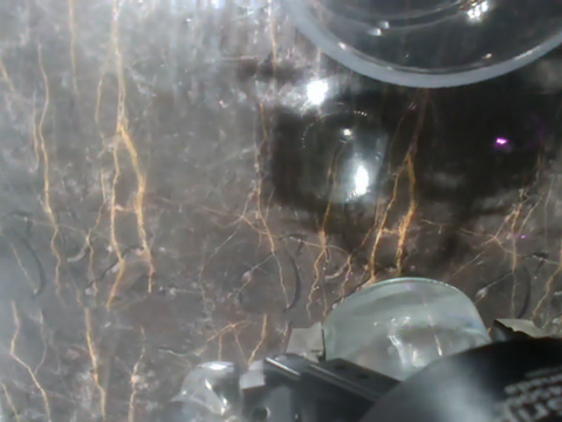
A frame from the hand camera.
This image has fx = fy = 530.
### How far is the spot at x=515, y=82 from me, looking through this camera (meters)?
Looks like 0.257 m.

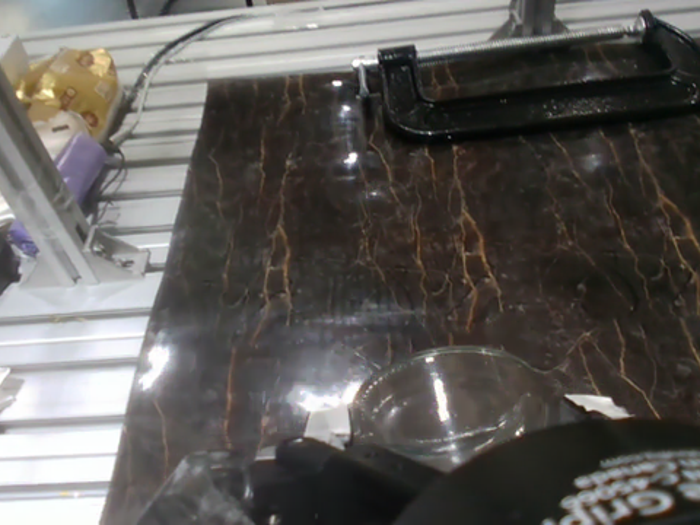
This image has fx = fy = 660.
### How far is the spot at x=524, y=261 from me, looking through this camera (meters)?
Looks like 0.478 m.

